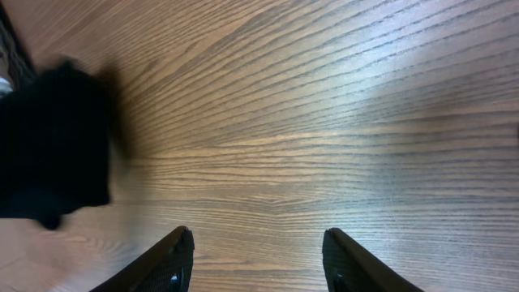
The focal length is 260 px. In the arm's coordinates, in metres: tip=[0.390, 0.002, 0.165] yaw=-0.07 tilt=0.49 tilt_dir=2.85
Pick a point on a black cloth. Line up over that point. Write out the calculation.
Black cloth: at (53, 113)
Going straight down, the gripper lands at: (345, 129)
Gap right in the image ≈ -0.311 m
Gap up in the image ≈ 0.000 m
Image right, in the arm's axes = (cos(yaw), sin(yaw)) = (cos(-0.07), sin(-0.07)) = (0.998, -0.070)
Image up, in the arm's axes = (-sin(yaw), cos(yaw)) = (0.070, 0.998)
Move = gap right * image right + gap up * image up = -0.311 * (0.998, -0.070) + 0.000 * (0.070, 0.998) = (-0.310, 0.022) m
Target = tip + move = (0.390, 0.002) + (-0.310, 0.022) = (0.080, 0.024) m
Distance to move = sqrt((-0.310)^2 + 0.022^2) = 0.311 m
Lined up before the move (within 0.02 m)? 0.311 >= 0.02, so no
